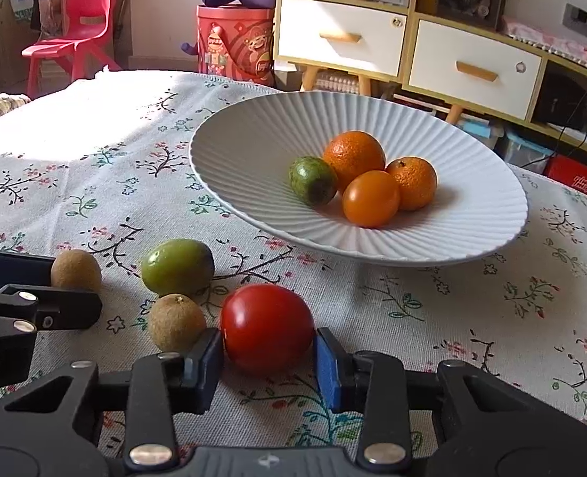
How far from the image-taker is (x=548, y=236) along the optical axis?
0.27 m

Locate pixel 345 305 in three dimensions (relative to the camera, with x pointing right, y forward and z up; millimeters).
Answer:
(25, 185, -32)

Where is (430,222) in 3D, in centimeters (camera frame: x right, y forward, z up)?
(8.1, 22.5, 1.0)

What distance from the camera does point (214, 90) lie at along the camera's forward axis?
38.7 centimetres

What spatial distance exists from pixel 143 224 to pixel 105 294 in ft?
0.18

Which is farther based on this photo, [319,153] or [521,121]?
[521,121]

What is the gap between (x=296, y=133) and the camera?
288 mm

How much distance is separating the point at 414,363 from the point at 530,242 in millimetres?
165

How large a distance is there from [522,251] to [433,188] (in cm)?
8.4

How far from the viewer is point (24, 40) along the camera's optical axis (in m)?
1.43

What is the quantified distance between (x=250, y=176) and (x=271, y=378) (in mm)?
124

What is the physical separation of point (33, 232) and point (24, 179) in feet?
0.24

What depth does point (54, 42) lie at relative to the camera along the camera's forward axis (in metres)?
1.10

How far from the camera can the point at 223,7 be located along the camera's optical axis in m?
1.12

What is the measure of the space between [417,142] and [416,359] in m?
0.18

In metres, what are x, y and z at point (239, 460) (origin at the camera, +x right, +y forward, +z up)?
(-0.008, 0.054, -0.034)

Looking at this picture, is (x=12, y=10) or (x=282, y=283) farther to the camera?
(x=12, y=10)

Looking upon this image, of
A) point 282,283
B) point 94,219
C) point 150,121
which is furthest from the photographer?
point 150,121

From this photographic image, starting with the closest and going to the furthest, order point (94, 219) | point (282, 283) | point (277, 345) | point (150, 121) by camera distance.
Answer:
1. point (277, 345)
2. point (282, 283)
3. point (94, 219)
4. point (150, 121)

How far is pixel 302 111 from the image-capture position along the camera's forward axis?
30.2 cm

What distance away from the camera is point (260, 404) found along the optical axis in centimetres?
14.3

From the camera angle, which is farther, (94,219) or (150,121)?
(150,121)

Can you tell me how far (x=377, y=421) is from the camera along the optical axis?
0.07 m
